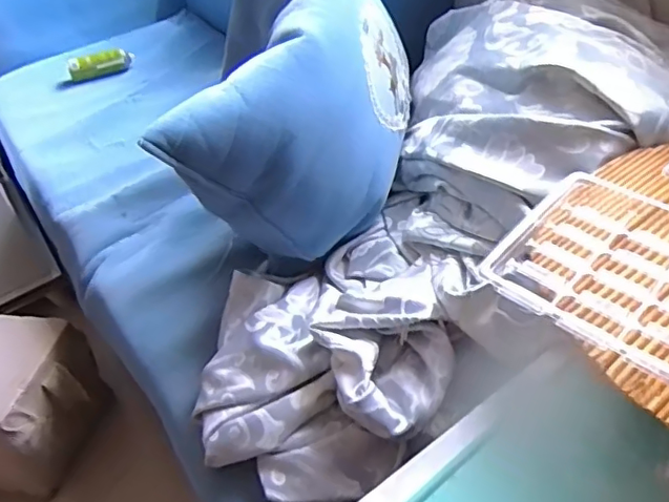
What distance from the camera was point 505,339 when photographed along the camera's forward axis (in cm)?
71.7

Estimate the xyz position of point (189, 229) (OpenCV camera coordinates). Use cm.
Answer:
(-27.1, -4.1, 113.1)

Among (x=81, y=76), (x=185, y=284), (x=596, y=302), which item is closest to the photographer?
(x=596, y=302)

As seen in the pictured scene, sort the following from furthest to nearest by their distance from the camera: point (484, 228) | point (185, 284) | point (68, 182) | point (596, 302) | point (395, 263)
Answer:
point (68, 182) > point (185, 284) > point (395, 263) > point (484, 228) > point (596, 302)

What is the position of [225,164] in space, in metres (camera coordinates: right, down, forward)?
(-0.138, -0.110, 0.759)

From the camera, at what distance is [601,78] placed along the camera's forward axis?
79.8 cm

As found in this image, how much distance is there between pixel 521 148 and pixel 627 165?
0.134 meters

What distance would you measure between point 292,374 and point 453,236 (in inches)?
11.44

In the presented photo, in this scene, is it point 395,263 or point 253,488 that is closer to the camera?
point 253,488

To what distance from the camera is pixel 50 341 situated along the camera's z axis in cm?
122.7

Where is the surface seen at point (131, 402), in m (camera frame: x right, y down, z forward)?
(-0.452, 0.337, 1.364)

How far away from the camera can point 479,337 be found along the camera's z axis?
28.87 inches

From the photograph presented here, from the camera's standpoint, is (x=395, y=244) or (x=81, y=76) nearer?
(x=395, y=244)

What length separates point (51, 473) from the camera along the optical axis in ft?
4.086

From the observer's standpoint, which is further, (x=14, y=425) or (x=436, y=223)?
(x=14, y=425)

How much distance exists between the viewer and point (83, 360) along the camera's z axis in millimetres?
1286

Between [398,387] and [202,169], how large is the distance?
36.7 centimetres

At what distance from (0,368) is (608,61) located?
46.73 inches

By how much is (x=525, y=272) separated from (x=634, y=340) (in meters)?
0.118

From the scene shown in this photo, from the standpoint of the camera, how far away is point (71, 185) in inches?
56.40

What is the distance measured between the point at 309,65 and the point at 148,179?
590 mm

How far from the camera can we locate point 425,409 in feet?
2.410

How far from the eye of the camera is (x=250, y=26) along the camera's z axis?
1062 mm
